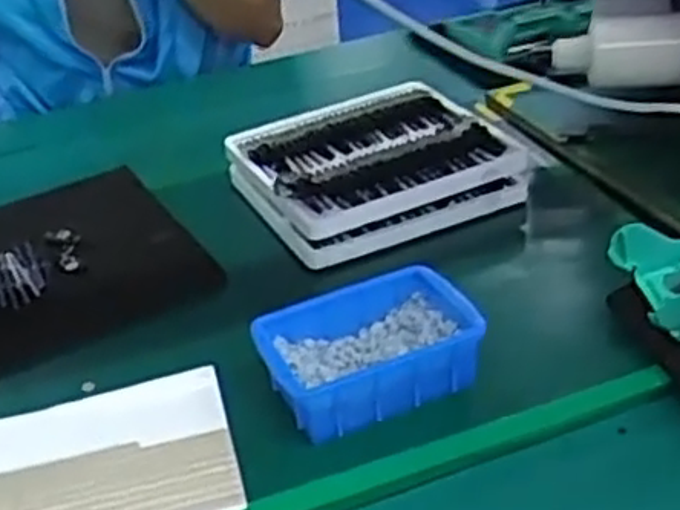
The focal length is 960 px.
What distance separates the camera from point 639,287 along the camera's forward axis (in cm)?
74.2

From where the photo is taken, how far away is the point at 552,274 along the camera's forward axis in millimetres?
807

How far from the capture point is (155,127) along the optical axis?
1.20m

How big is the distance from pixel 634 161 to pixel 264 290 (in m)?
0.42

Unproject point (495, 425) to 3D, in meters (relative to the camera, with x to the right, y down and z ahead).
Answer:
(0.107, 0.117, 0.658)

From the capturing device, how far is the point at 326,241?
81.7 centimetres

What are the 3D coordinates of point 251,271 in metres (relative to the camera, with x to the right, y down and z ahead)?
(-0.077, 0.015, 0.840)

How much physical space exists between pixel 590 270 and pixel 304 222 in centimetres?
24.3

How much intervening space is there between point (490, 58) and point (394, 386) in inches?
24.10

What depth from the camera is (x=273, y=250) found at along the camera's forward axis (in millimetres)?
860

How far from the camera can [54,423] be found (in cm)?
67.9

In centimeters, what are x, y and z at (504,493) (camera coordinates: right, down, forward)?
(10.8, 15.7, 63.1)

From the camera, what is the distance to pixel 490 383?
691 mm

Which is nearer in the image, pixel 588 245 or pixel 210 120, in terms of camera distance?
pixel 588 245

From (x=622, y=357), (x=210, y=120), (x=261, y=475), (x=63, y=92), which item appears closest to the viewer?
(x=261, y=475)

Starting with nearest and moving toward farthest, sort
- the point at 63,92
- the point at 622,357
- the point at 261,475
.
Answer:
the point at 261,475 < the point at 622,357 < the point at 63,92

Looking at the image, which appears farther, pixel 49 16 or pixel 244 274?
pixel 49 16

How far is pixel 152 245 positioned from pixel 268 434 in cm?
26.5

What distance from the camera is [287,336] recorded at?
2.284 feet

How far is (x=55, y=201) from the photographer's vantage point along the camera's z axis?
36.36 inches

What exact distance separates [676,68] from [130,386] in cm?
65.2

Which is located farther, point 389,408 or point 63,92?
point 63,92

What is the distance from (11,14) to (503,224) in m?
0.75
